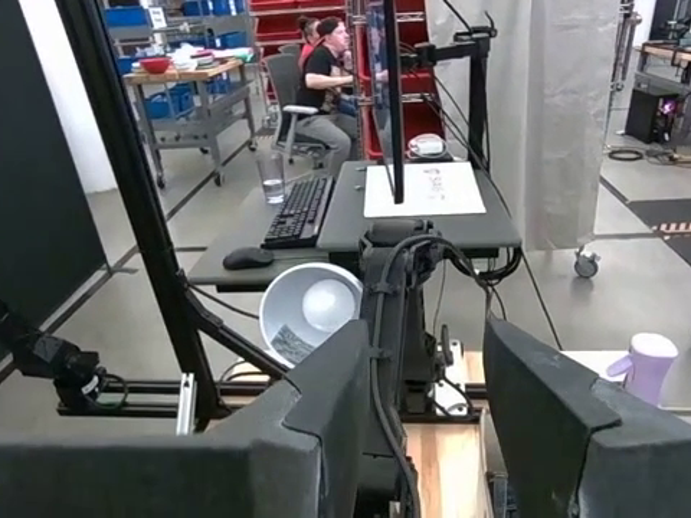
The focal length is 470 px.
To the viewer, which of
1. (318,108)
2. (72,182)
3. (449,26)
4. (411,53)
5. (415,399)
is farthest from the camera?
(318,108)

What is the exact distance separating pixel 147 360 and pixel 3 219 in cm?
104.9

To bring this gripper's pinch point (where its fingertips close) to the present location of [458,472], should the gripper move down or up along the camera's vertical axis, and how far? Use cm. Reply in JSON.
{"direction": "down", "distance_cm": 30.3}

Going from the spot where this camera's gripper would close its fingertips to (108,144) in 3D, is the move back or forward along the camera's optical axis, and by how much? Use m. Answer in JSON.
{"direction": "forward", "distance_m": 0.497}

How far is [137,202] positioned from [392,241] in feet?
1.18

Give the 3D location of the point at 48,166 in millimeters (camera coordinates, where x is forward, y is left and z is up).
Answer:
(2749, 1694, 531)

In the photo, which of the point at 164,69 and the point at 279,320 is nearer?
the point at 279,320

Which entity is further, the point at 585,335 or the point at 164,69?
the point at 164,69

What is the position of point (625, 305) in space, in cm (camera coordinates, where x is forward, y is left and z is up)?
(227.8, -145.2, -24.2)

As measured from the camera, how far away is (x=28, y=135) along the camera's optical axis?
8.604ft

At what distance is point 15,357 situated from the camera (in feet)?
2.35

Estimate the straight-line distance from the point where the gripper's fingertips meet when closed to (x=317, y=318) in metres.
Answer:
0.43

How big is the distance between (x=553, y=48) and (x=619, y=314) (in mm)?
1325

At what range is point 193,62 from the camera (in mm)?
4425

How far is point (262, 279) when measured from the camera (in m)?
1.10

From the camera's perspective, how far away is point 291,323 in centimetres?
54.7

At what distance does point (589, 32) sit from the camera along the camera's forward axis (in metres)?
1.93

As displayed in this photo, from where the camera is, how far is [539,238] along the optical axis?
2.40 meters

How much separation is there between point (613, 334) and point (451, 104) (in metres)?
1.32

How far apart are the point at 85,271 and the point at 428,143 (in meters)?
2.53

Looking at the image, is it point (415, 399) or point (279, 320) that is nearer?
point (279, 320)

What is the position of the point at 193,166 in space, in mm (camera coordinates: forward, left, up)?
(5083, 1618, 996)

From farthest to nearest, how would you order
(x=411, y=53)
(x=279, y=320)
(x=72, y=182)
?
(x=72, y=182) > (x=411, y=53) > (x=279, y=320)

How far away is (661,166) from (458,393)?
13.652ft

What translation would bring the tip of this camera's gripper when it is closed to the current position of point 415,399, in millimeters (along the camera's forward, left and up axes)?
(655, -99, -215)

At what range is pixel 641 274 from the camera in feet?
8.20

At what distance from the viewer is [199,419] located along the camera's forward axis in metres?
0.82
